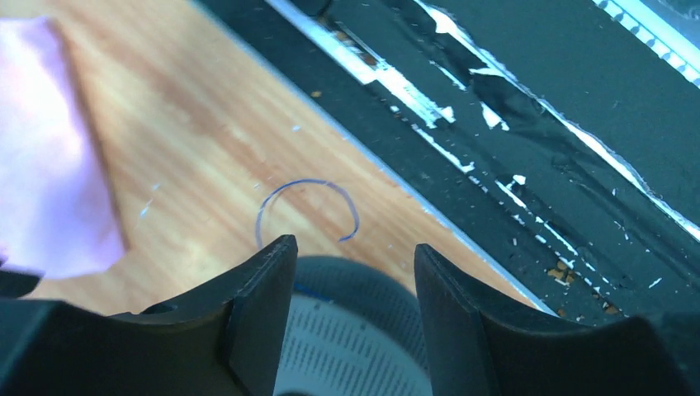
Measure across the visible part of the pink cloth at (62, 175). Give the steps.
Physical size ~ 21.0 cm
Edges: (62, 44), (62, 277)
Apparent size = 277 - 44 = 233 px
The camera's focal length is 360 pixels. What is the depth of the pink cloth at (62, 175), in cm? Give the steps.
Distance = focal length * physical size / apparent size = 360 * 21.0 / 233 = 32.4 cm
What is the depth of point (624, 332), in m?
0.038
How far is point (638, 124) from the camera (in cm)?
20.0
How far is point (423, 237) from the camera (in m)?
0.256
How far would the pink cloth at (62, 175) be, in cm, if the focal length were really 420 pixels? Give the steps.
Distance = focal length * physical size / apparent size = 420 * 21.0 / 233 = 37.9 cm
